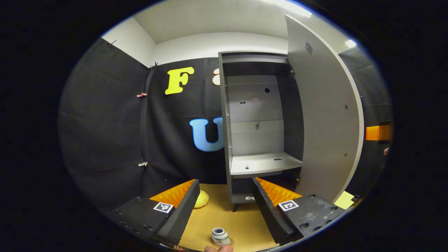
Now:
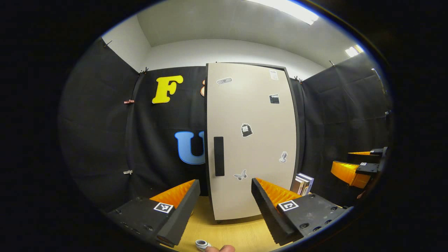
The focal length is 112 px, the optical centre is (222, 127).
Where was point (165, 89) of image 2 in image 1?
[177, 81]
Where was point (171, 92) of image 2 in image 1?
[183, 83]
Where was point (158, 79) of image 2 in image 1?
[169, 72]
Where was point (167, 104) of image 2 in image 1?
[180, 94]
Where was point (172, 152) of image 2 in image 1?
[187, 141]
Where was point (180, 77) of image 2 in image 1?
[191, 68]
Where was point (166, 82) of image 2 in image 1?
[177, 74]
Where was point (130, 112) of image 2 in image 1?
[144, 105]
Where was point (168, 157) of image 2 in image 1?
[184, 146]
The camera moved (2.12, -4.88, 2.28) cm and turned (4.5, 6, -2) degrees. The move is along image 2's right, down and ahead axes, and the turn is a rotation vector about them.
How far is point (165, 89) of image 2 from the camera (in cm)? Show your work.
Same point in image 1: (177, 81)
Lens distortion: too large to triangulate
Estimated depth ≈ 89.9 cm
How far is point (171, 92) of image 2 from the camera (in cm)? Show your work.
Same point in image 1: (183, 83)
Lens distortion: too large to triangulate
Estimated depth ≈ 90.6 cm
